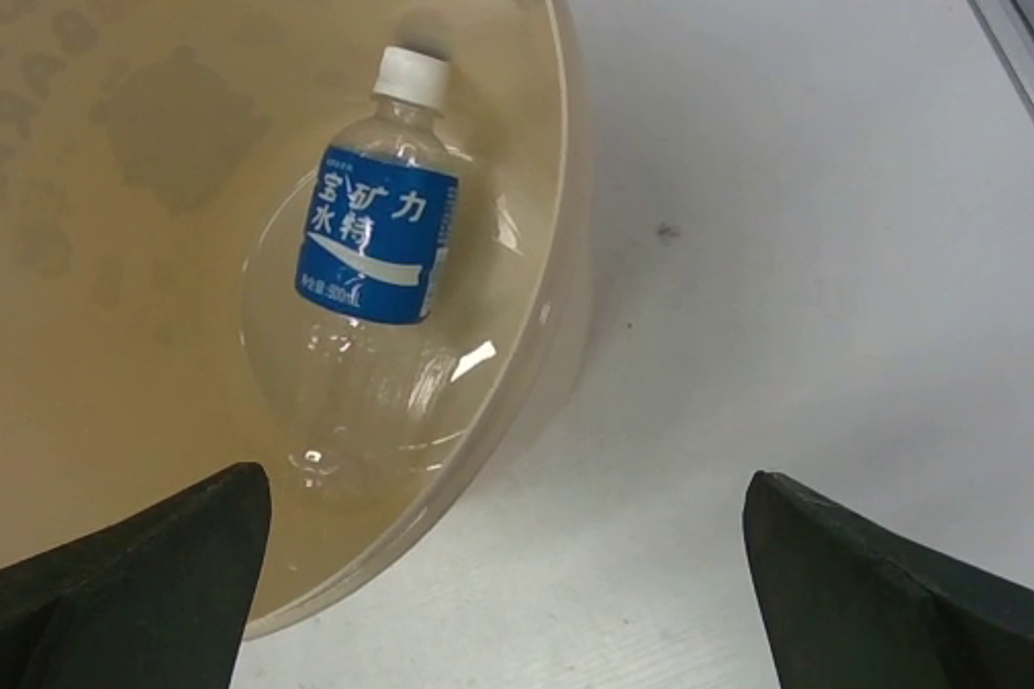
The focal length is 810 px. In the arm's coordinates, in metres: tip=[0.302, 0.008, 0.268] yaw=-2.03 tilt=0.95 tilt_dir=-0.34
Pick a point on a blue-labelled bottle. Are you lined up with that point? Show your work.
Blue-labelled bottle: at (372, 246)
Where the gripper would land, going straight down: (600, 458)
Offset right in the picture ≈ -0.088 m
Offset up in the picture ≈ 0.089 m
Picture right, in the arm's axes = (cos(yaw), sin(yaw)) = (cos(-2.03), sin(-2.03)) = (-0.443, -0.896)
Picture up, in the arm's axes = (-sin(yaw), cos(yaw)) = (0.896, -0.443)
Move = offset right × picture right + offset up × picture up = -0.088 × (-0.443, -0.896) + 0.089 × (0.896, -0.443) = (0.119, 0.039) m
Goal = tip + move = (0.302, 0.008) + (0.119, 0.039) = (0.421, 0.047) m
Length of the move = √(0.119² + 0.039²) = 0.125 m
Lined up (within 0.02 m)? 0.125 ≥ 0.02, so no
